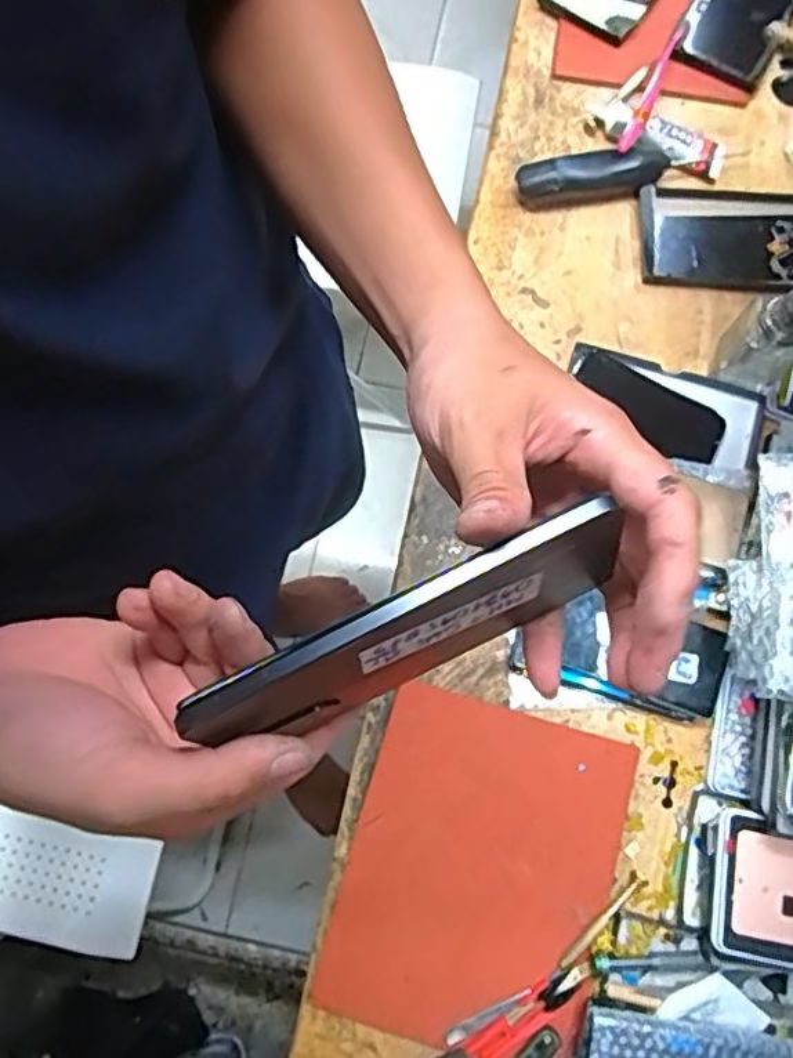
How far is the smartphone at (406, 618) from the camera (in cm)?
29.0
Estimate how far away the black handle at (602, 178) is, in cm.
77.5
